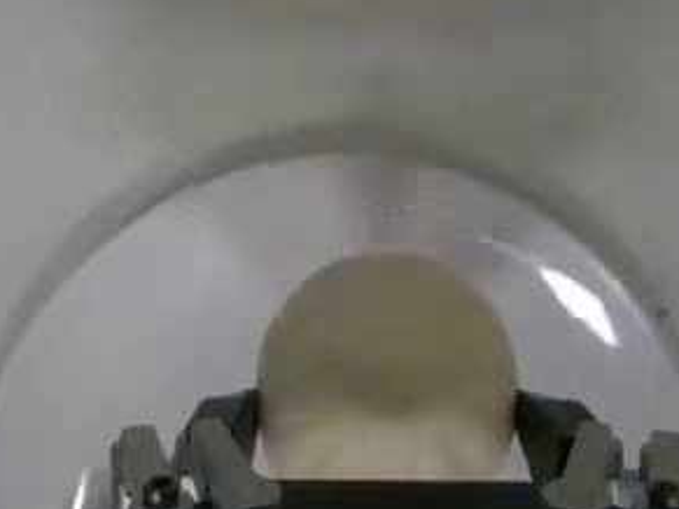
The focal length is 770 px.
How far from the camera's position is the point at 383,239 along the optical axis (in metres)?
0.341

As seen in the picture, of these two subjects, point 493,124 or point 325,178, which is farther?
point 493,124

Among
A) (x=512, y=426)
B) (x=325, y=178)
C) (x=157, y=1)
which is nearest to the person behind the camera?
(x=512, y=426)

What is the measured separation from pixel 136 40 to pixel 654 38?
25.5cm

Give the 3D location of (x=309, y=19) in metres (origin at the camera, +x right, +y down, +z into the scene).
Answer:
(-0.015, -0.114, 0.368)

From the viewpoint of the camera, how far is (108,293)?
32.9 cm

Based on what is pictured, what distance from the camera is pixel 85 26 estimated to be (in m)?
0.362

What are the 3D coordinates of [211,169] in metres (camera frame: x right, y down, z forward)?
(-0.060, -0.040, 0.358)

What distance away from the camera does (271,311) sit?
1.126ft

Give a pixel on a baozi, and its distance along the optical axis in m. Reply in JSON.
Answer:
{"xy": [386, 356], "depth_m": 0.226}

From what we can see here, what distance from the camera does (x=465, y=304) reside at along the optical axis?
23.2 cm

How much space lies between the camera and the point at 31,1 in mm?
361

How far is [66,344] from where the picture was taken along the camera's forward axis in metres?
0.326

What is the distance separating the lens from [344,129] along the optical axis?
1.192 ft

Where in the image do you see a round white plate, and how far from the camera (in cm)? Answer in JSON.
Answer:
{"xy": [43, 402], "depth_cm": 32.5}

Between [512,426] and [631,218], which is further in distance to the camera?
[631,218]

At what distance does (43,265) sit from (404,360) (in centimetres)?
19.9

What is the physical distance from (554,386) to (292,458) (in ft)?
0.559

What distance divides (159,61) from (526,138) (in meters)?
0.180
